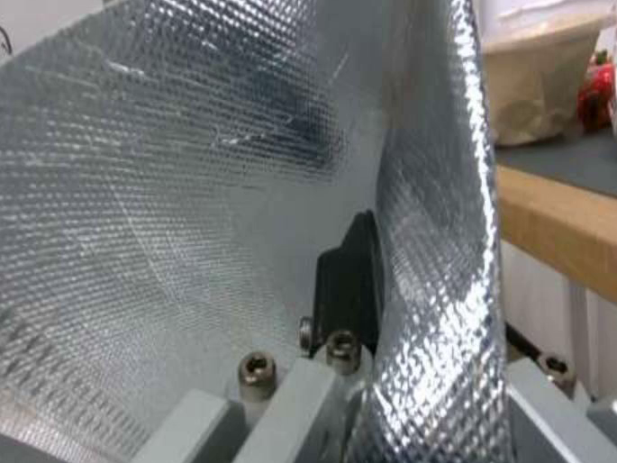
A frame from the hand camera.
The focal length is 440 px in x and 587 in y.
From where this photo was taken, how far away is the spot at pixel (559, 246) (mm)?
~192 mm

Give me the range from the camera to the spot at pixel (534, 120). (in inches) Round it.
~12 in

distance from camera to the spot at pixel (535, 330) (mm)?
~1327 mm

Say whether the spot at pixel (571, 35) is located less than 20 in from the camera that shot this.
yes

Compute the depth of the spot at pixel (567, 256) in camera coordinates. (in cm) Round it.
~19 cm

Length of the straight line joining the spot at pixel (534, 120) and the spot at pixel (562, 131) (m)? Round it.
~0.03 m

